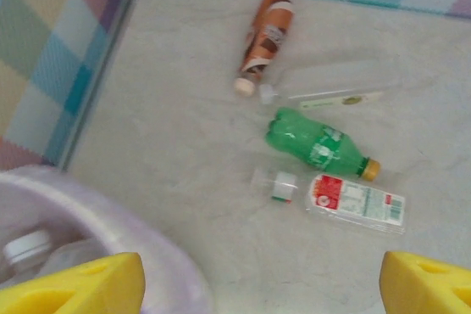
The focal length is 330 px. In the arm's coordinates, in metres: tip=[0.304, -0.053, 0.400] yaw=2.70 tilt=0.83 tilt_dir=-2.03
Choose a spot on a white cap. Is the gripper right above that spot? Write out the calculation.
White cap: at (31, 245)
Spot straight below the gripper: (257, 274)
Gap right in the picture ≈ -0.201 m
Gap up in the picture ≈ 0.025 m
Picture right, in the arm's axes = (cos(yaw), sin(yaw)) = (cos(2.70), sin(2.70)) = (-0.904, 0.427)
Picture up, in the arm's axes = (-sin(yaw), cos(yaw)) = (-0.427, -0.904)
Move = gap right * picture right + gap up * picture up = -0.201 * (-0.904, 0.427) + 0.025 * (-0.427, -0.904) = (0.171, -0.108) m
Target = tip + move = (0.304, -0.053) + (0.171, -0.108) = (0.475, -0.161) m
Distance to move = sqrt(0.171^2 + (-0.108)^2) = 0.202 m
Lined up (within 0.02 m)? 0.202 >= 0.02, so no
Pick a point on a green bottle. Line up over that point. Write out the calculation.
Green bottle: at (325, 148)
Spot straight below the gripper: (257, 274)
Gap right in the picture ≈ 0.091 m
Gap up in the picture ≈ 0.155 m
Picture right, in the arm's axes = (cos(yaw), sin(yaw)) = (cos(2.70), sin(2.70)) = (-0.904, 0.427)
Picture up, in the arm's axes = (-sin(yaw), cos(yaw)) = (-0.427, -0.904)
Move = gap right * picture right + gap up * picture up = 0.091 * (-0.904, 0.427) + 0.155 * (-0.427, -0.904) = (-0.148, -0.101) m
Target = tip + move = (0.304, -0.053) + (-0.148, -0.101) = (0.156, -0.154) m
Distance to move = sqrt((-0.148)^2 + (-0.101)^2) = 0.179 m
Lined up before the move (within 0.02 m)? 0.179 >= 0.02, so no
